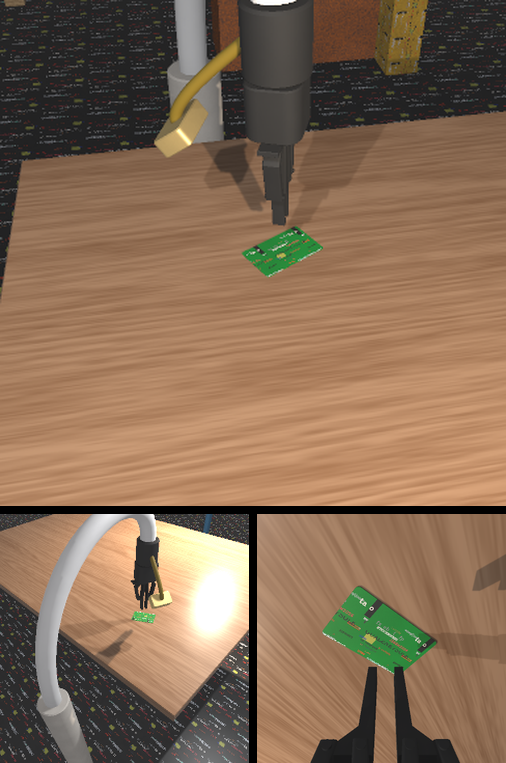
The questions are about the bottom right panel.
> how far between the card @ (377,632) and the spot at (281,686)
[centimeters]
approximately 12.1 cm
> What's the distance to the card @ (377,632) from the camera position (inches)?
approximately 6.9 in
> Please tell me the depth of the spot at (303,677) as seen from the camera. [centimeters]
approximately 20.8 cm
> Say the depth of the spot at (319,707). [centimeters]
approximately 23.8 cm
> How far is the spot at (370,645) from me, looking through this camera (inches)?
approximately 7.2 in
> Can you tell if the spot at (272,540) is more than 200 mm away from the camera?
no
